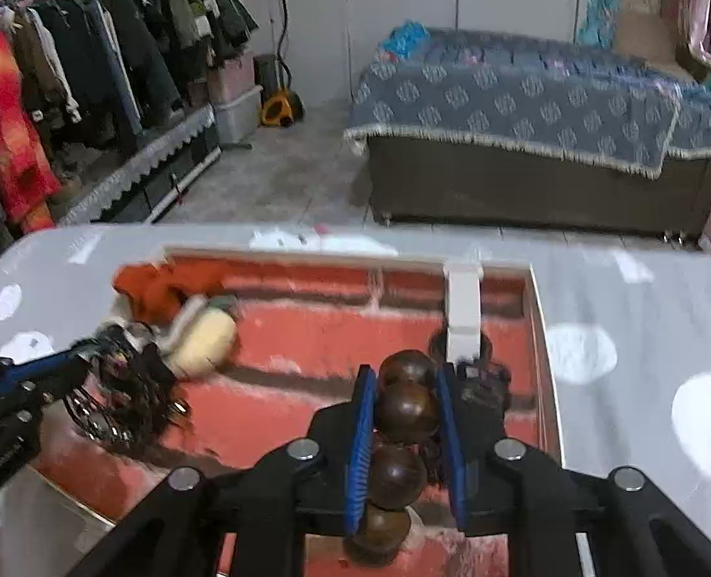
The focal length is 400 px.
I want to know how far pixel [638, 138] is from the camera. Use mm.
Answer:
It's about 1161 millimeters away.
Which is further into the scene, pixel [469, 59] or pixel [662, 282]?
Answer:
Pixel [469, 59] is further.
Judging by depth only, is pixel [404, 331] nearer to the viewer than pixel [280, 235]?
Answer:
yes
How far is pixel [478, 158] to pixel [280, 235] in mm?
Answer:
Looks like 1225 millimeters.
